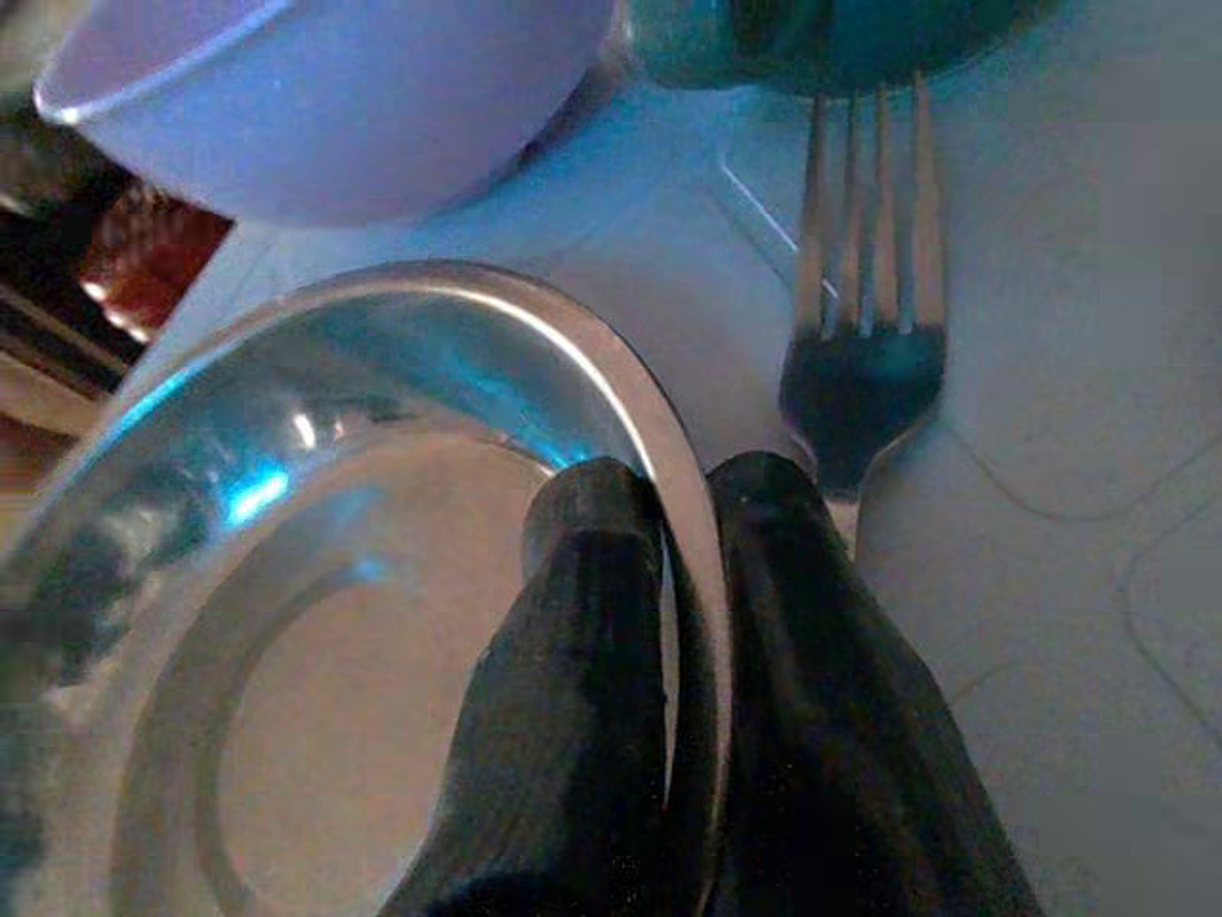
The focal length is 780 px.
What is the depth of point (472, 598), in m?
0.127
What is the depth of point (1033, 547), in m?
0.099
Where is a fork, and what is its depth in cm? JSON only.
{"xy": [867, 354], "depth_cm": 11.7}
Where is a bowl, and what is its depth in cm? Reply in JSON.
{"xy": [256, 591], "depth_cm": 15.2}
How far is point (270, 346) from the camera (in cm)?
14.4
